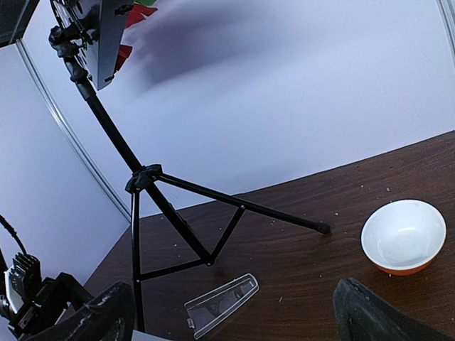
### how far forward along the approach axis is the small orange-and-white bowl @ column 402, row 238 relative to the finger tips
5.9 in.

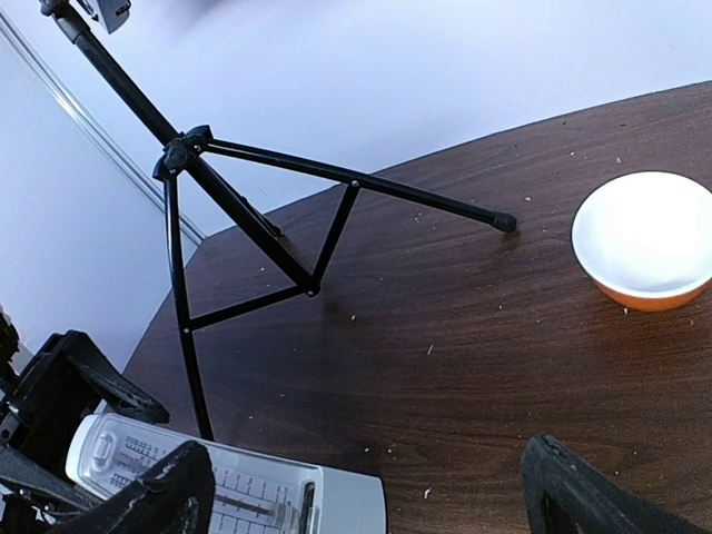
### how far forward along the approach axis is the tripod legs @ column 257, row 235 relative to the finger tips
11.8 in.

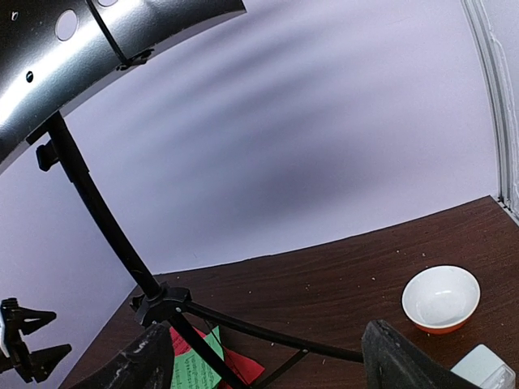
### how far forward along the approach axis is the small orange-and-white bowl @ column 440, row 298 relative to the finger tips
7.4 in.

